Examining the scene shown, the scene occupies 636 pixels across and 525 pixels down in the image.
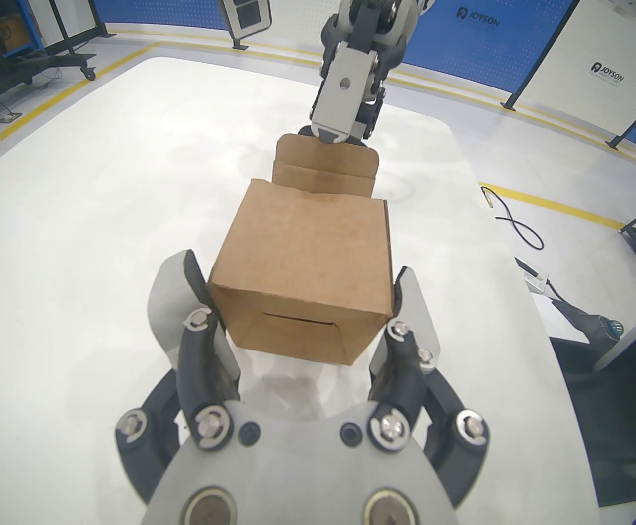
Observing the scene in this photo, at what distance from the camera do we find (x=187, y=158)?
0.877ft

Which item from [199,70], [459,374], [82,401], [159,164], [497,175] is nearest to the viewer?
[82,401]

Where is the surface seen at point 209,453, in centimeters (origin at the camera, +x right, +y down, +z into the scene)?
(-2.2, 4.4, 5.4)

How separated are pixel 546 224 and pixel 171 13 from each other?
3.69 metres

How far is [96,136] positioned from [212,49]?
9.702 ft

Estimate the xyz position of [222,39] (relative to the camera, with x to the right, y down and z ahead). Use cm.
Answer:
(-84.0, -235.4, 232.0)

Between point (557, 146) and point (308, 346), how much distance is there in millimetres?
3253

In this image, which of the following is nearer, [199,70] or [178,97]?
[178,97]

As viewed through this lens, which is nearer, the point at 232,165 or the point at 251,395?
the point at 251,395

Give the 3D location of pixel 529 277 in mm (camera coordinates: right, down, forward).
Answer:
(997, 46, 997)

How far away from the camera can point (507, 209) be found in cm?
135.8

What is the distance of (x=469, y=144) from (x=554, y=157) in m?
0.89

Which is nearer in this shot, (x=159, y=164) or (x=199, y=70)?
(x=159, y=164)

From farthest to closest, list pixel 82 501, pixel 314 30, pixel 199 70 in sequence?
pixel 314 30 > pixel 199 70 > pixel 82 501

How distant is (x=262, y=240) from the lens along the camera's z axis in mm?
111

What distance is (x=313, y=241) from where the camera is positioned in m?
0.11

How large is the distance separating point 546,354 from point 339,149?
0.804 feet

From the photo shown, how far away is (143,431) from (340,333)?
81mm

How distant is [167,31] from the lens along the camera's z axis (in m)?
2.29

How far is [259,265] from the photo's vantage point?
0.10m

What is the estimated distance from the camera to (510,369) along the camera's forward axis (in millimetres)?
180

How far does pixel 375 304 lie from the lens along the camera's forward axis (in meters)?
0.09

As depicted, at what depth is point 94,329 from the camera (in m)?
0.15
